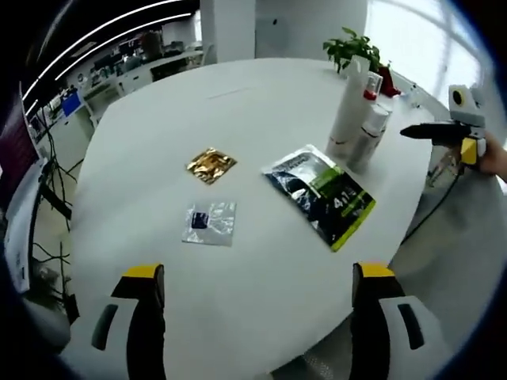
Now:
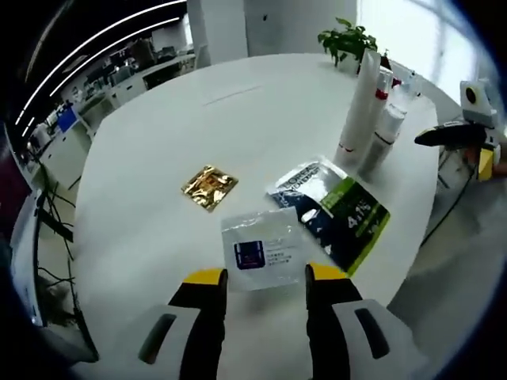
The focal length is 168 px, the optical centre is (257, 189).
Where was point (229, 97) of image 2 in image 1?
[233, 93]
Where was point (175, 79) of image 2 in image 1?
[181, 73]
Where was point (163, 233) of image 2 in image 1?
[164, 203]
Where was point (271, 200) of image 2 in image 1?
[265, 179]
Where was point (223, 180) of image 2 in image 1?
[223, 160]
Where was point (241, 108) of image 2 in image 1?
[243, 103]
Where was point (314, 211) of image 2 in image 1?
[303, 191]
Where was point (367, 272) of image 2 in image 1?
[353, 249]
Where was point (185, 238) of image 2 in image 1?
[184, 207]
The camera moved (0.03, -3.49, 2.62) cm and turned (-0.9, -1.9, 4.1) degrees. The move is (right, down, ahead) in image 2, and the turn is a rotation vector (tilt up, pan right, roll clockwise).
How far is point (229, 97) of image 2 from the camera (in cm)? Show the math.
Match in image 1: (233, 93)
Lens distortion: too large to triangulate
Depth by eye ≈ 43.4 cm
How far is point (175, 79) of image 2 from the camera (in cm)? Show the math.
Match in image 1: (181, 73)
Lens distortion: too large to triangulate
Depth by eye ≈ 70.7 cm
